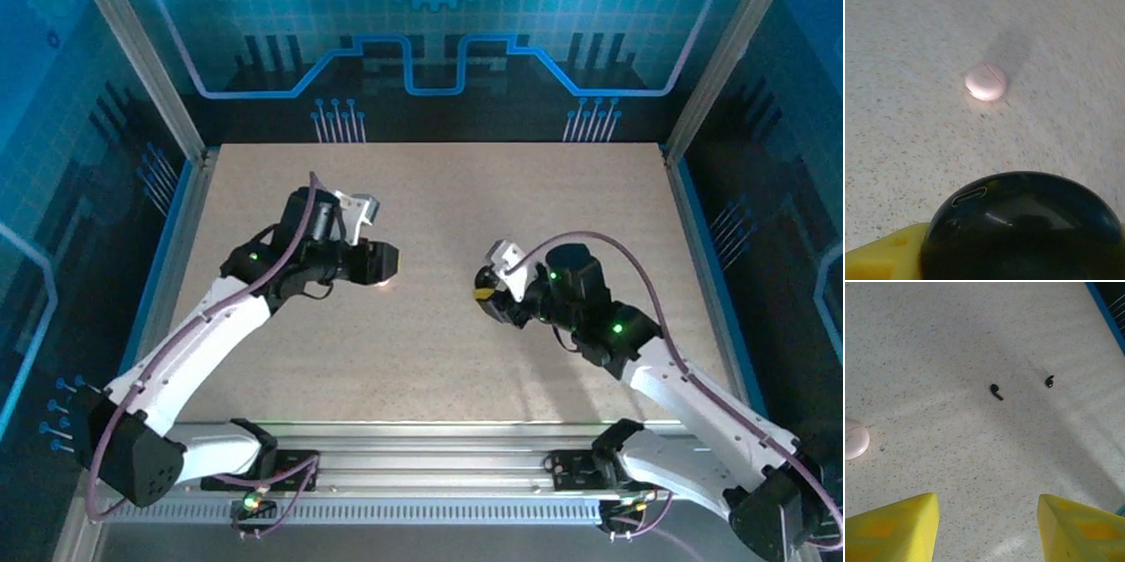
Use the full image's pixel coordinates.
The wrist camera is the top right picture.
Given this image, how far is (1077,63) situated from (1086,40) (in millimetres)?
53

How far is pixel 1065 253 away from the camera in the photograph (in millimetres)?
69

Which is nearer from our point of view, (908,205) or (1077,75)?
(908,205)

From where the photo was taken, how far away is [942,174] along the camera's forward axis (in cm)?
34.4

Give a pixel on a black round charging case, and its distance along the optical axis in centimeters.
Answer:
(1025, 254), 7.0 centimeters

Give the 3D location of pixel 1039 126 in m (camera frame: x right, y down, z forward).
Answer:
(0.062, -0.016, 0.381)

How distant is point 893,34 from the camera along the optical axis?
1.445 feet

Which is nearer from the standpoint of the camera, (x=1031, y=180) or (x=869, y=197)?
(x=1031, y=180)

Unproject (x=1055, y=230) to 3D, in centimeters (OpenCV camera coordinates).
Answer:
(1.4, 1.8, 6.8)

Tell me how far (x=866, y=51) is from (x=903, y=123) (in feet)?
0.384

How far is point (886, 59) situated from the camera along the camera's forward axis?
417mm

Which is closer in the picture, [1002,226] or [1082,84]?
[1002,226]

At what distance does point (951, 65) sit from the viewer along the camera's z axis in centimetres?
42.0

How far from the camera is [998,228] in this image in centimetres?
6.9

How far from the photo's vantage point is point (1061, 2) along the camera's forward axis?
506 mm

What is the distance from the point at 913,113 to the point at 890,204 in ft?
0.339

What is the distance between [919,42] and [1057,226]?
0.407 m

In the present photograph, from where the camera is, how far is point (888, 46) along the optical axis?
0.429 metres
